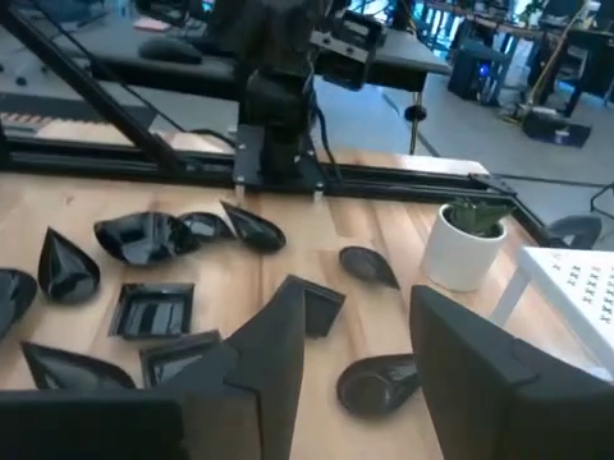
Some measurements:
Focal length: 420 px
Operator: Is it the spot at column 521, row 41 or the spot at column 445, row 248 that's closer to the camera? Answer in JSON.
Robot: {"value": "spot at column 445, row 248"}
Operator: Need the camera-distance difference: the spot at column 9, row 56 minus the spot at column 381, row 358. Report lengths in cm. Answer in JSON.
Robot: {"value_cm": 322.4}
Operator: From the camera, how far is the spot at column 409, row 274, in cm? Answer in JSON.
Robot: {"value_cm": 47.4}
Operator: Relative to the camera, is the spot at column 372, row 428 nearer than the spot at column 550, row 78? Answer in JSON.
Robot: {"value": true}
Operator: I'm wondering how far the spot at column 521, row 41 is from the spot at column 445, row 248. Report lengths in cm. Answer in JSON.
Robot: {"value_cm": 468.1}
